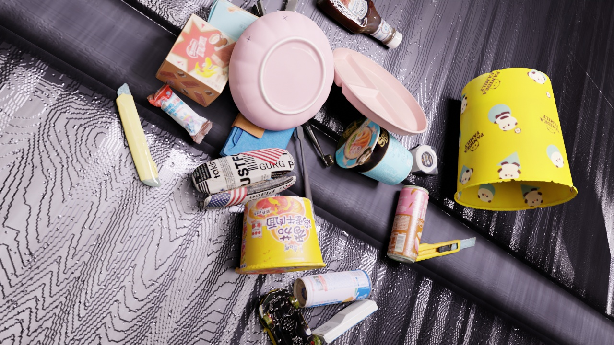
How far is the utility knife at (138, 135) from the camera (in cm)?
66.4
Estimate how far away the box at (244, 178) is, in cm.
70.6
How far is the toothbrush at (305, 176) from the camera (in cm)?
80.0
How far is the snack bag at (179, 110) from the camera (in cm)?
69.8
